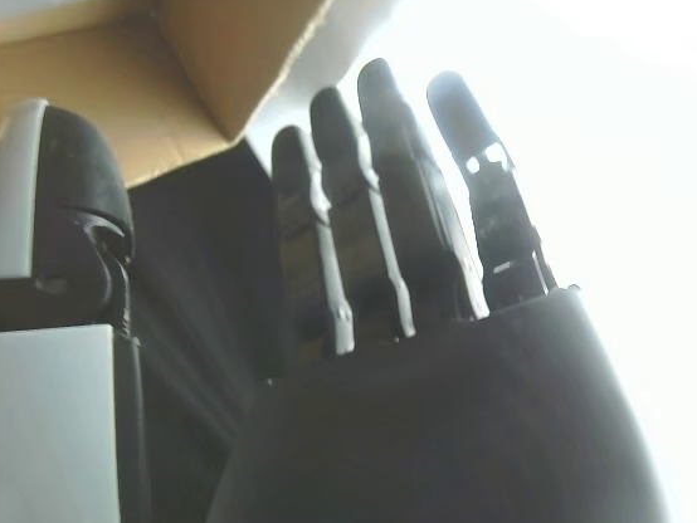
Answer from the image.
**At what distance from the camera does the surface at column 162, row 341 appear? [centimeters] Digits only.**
84.2

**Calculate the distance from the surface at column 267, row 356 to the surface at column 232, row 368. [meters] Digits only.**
0.076

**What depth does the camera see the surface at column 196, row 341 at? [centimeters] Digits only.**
83.6

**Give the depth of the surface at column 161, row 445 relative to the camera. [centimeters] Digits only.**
84.7

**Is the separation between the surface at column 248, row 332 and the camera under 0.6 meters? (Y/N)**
N.

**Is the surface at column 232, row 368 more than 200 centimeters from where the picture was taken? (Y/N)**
N.

